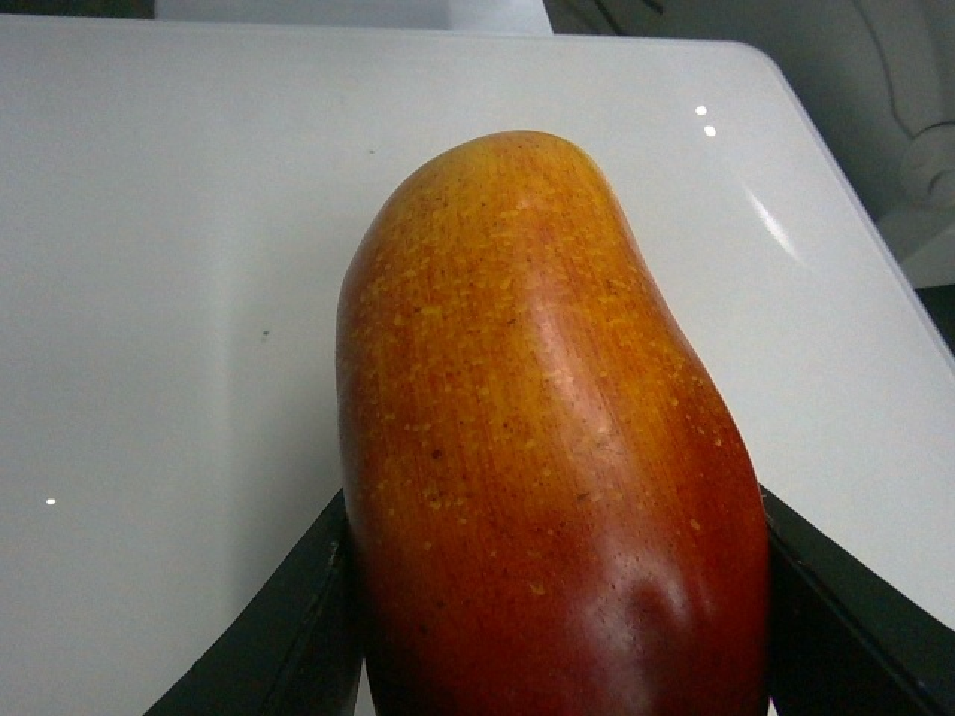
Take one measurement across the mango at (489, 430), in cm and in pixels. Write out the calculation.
True span ≈ 5.2 cm
Edges: (340, 439), (732, 418)
Span in the image = √((732 − 340)² + (439 − 418)²) = 393 px
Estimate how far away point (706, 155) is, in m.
0.221
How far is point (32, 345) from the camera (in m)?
0.144
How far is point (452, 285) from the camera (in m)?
0.074
